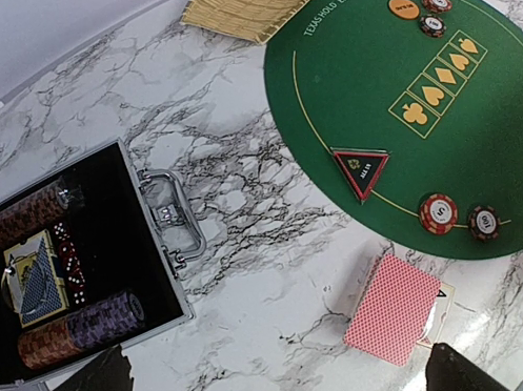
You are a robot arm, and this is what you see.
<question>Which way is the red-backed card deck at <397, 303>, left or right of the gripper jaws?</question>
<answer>right</answer>
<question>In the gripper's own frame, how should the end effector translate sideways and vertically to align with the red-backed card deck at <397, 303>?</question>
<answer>right by 10.8 cm / down by 12.9 cm</answer>
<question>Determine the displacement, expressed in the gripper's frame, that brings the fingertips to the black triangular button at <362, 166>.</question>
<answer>right by 9.3 cm / down by 4.8 cm / forward by 28.6 cm</answer>
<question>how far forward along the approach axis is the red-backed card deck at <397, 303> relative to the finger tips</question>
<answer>16.0 cm</answer>
